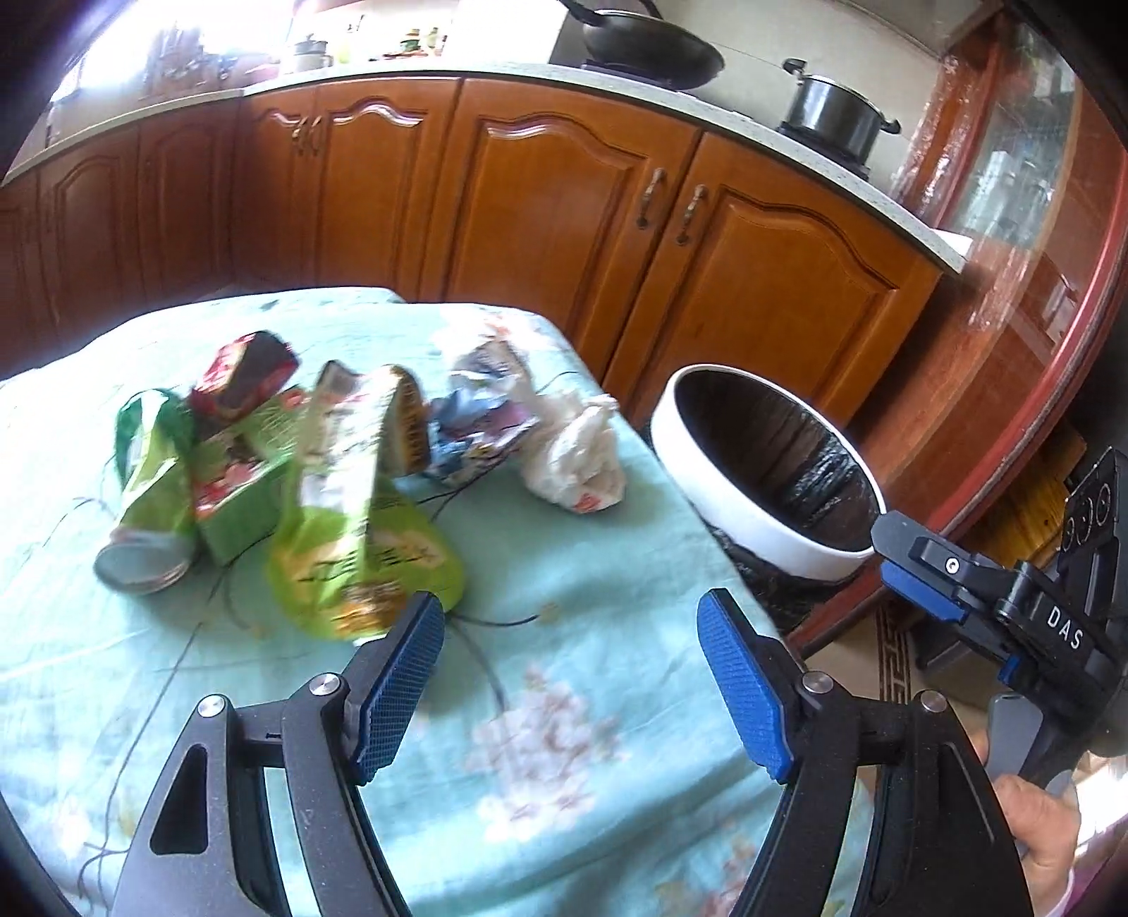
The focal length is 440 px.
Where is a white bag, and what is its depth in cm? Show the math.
Location: (569, 460)
Endpoints: (563, 393), (576, 512)
Size in pixels = √((576 − 563)² + (512 − 393)²) = 120 px
Physical size ≈ 5.7 cm
Depth = focal length × physical size ÷ size in pixels = 440 × 5.7 ÷ 120 = 20.9 cm
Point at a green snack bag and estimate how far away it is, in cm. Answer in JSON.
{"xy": [354, 546], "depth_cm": 13.8}
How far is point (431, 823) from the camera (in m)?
0.109
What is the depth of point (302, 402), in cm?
18.6
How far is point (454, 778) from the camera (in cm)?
12.4
